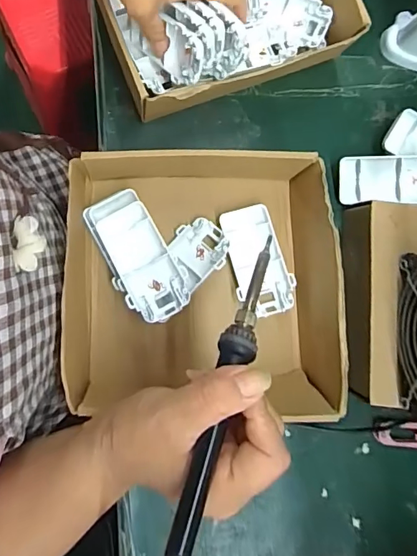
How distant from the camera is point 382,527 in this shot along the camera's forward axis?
0.477m

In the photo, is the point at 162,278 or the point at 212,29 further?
the point at 162,278

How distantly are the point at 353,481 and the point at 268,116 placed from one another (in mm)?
334

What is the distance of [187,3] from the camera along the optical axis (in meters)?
0.317

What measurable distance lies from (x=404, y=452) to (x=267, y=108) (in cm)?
33.2

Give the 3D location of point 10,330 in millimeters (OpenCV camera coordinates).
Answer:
(-134, 33, 302)

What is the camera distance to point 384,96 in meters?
0.449

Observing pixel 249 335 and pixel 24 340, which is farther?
pixel 24 340

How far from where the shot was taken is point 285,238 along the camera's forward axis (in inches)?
17.12

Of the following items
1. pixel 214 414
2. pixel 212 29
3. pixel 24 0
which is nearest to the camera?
pixel 214 414

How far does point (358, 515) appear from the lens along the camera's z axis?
468mm

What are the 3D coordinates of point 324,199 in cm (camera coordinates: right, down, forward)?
(9.2, -6.8, 37.3)

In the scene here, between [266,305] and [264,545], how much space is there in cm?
19.8

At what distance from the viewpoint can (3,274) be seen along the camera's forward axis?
0.960ft

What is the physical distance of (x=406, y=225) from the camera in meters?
0.409

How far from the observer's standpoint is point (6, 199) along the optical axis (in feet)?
0.991

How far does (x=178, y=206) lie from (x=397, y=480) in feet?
1.006

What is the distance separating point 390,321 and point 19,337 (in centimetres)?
29.5

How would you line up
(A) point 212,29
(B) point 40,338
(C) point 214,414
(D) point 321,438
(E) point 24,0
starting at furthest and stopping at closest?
(E) point 24,0 > (D) point 321,438 > (B) point 40,338 > (A) point 212,29 > (C) point 214,414

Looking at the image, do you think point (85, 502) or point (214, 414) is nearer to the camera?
point (214, 414)

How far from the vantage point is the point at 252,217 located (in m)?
0.419

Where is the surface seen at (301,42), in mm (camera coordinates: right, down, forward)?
(90, -229, 408)

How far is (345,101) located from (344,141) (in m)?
0.043
